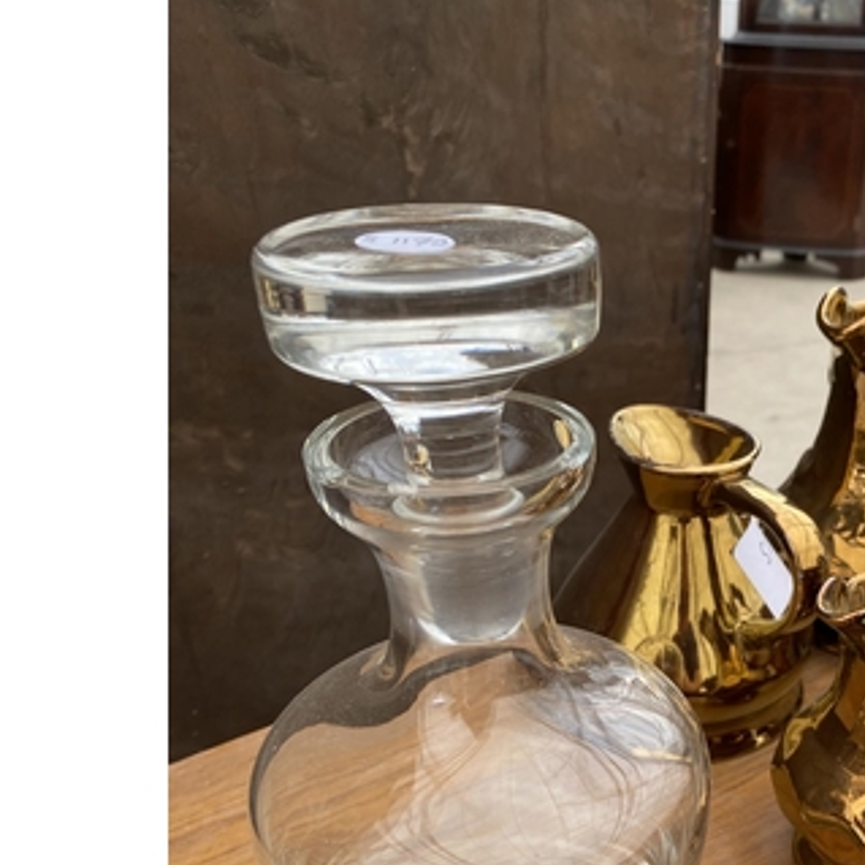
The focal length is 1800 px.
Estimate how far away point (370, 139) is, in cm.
76.9
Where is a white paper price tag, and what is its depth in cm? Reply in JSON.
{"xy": [766, 568], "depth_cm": 59.3}
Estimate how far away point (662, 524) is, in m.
0.574
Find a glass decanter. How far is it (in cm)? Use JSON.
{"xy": [478, 703], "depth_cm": 48.4}
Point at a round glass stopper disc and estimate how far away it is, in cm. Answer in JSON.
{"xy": [427, 294], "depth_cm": 39.3}
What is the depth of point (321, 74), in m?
0.739
